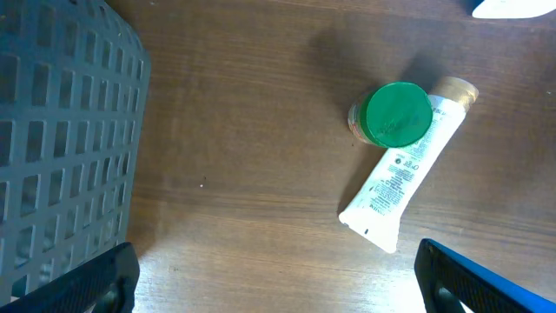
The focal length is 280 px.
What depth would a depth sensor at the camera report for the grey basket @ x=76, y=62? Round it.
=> Approx. 8 inches.
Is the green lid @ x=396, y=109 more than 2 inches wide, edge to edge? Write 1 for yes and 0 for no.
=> 1
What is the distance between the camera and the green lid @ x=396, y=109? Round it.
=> Approx. 11 inches.
